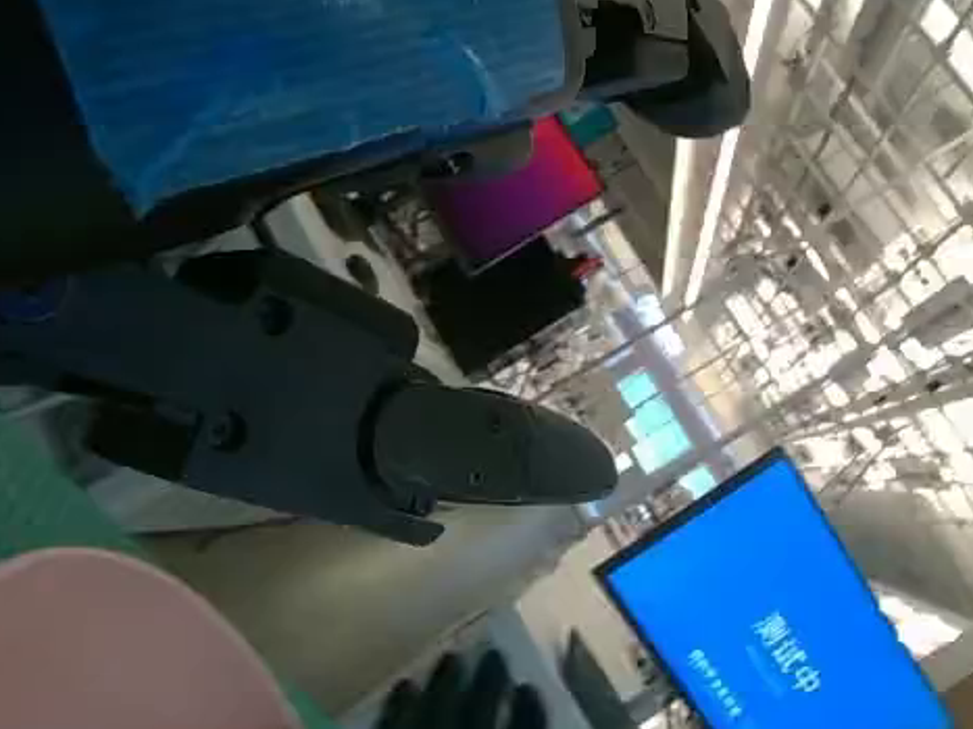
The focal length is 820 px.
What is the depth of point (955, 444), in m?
5.171
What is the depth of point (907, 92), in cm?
392.0
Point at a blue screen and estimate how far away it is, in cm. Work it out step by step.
Location: (776, 661)
Edges: (691, 708), (869, 589)
Apparent span = sqrt((869 - 691)^2 + (708 - 589)^2) = 214 px
True span: about 30.8 cm
Distance = focal length * true span / apparent span = 820 * 30.8 / 214 = 118.0 cm
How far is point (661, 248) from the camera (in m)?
5.426
